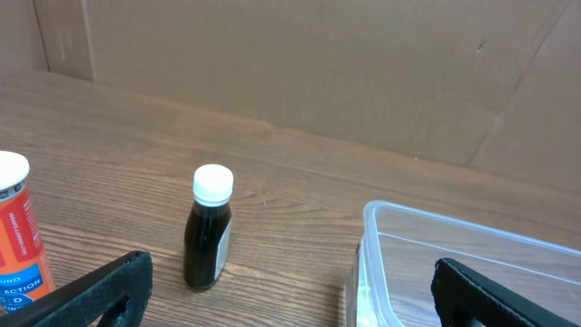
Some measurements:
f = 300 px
the white cap seen at (x=212, y=175) distance (gripper tips) - 143 millimetres
fingertip distance (the dark bottle seen at (x=206, y=237)) - 153 millimetres
remaining gripper advance to the container seen at (x=379, y=303) - 54 millimetres
